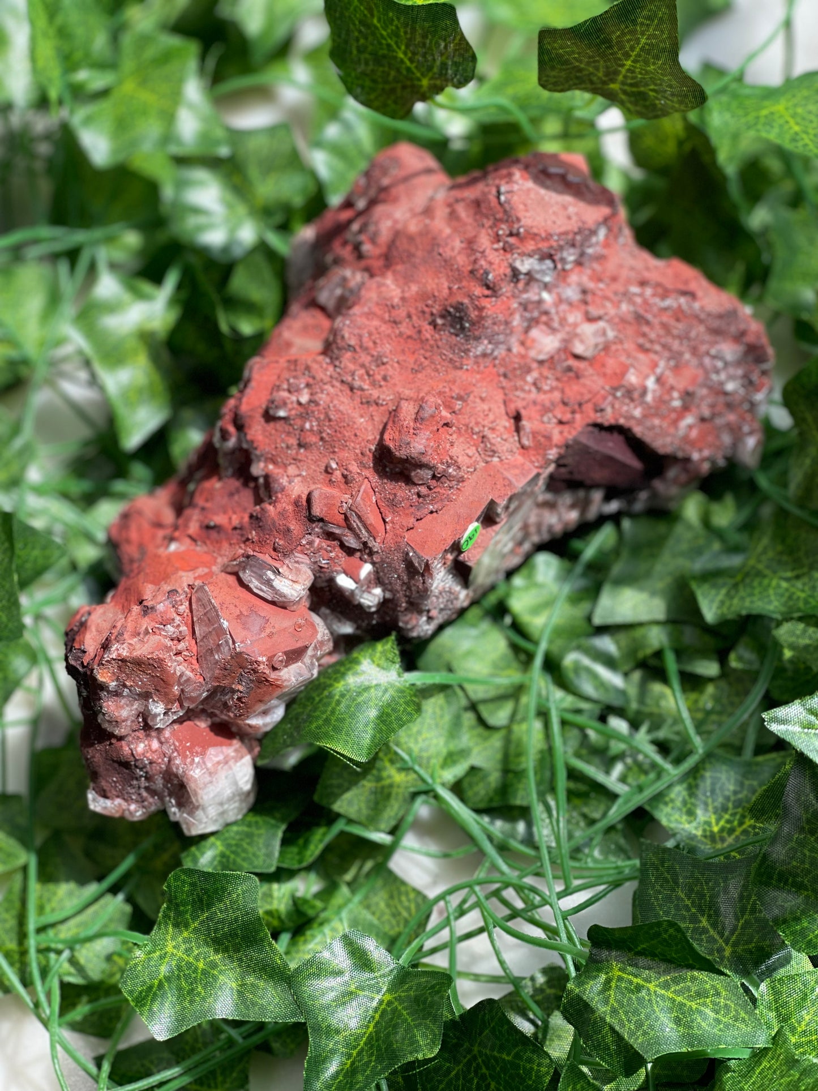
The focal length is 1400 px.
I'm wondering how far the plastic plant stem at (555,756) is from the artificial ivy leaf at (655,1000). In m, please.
0.058
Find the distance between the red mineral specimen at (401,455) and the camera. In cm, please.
27.8
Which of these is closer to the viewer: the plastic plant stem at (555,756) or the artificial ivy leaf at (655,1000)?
artificial ivy leaf
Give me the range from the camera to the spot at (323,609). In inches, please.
11.4
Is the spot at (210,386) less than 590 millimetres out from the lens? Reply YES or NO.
YES.
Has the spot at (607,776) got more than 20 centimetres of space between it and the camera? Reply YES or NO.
YES.
